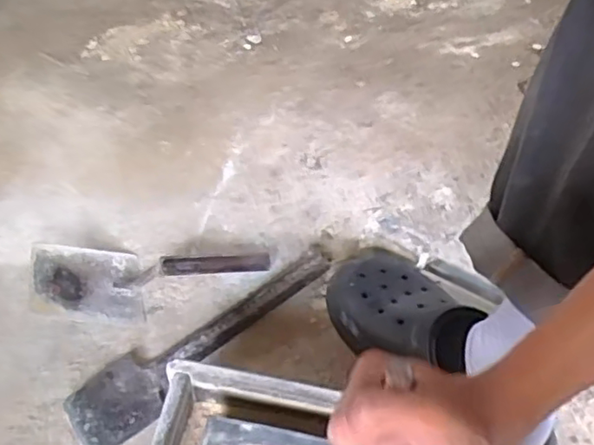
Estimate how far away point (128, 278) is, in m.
0.713
